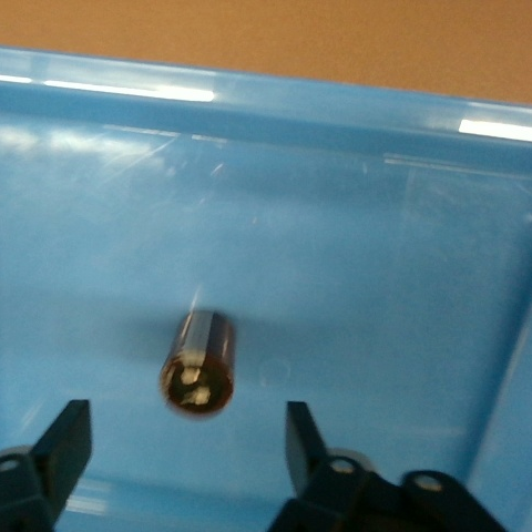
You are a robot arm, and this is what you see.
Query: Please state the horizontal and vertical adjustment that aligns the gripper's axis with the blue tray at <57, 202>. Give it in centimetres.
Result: It's 6.4 cm left and 9.1 cm up in the gripper's frame.
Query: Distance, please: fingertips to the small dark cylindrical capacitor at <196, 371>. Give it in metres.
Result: 0.024 m away.
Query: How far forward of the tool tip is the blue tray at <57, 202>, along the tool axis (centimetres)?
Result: Something like 4.6 cm.
